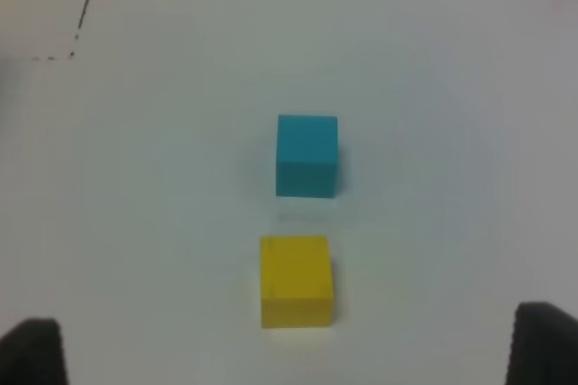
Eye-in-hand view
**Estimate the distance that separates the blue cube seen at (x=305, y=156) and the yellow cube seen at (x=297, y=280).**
~3.5 inches

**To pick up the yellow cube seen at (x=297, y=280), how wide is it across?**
~1.6 inches

